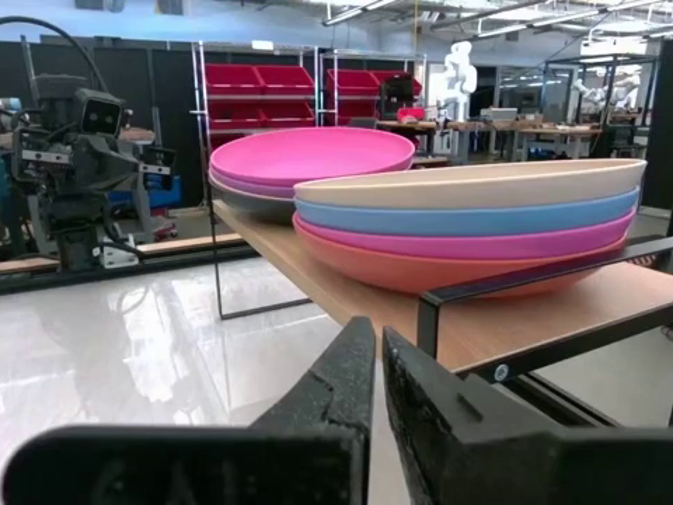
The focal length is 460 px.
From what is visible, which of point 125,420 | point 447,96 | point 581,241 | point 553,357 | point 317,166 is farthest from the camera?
point 447,96

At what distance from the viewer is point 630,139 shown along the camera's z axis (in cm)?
536.8

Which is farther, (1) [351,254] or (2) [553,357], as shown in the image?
(1) [351,254]

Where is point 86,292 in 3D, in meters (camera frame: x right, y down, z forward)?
(-0.342, 0.055, 0.609)

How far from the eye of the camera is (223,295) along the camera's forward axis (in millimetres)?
603

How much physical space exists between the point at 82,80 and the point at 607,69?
19.505ft

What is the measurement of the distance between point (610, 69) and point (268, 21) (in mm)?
3791

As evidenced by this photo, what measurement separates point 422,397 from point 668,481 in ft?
0.124

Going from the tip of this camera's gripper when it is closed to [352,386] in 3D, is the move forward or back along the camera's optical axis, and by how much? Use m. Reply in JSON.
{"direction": "back", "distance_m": 0.039}

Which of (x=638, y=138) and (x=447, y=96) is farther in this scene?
(x=638, y=138)

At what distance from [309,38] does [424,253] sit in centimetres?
518.1

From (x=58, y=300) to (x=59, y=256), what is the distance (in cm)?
9.9

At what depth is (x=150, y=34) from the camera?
14.165 ft

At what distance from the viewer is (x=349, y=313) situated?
223mm

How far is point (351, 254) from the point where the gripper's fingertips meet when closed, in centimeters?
12.3

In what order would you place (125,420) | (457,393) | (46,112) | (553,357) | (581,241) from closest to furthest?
(457,393) < (553,357) < (581,241) < (125,420) < (46,112)

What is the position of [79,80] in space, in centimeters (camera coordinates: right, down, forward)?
(-32.1, -21.5, 55.6)

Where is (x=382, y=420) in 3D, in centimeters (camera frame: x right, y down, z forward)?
(3.7, 13.6, 36.7)

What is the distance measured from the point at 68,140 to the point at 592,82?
6.040m

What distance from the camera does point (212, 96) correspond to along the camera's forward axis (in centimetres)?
364.1

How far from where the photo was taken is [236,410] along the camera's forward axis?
0.377 metres

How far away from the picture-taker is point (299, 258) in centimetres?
30.3

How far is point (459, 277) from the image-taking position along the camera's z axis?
0.209m

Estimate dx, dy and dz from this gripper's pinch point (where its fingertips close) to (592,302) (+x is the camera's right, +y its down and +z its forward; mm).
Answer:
(115, 5, 111)

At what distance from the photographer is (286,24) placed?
186.18 inches

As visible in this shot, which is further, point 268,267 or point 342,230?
point 268,267

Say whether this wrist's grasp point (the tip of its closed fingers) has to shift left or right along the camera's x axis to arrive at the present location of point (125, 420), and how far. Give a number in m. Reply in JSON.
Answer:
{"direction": "left", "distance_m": 0.179}
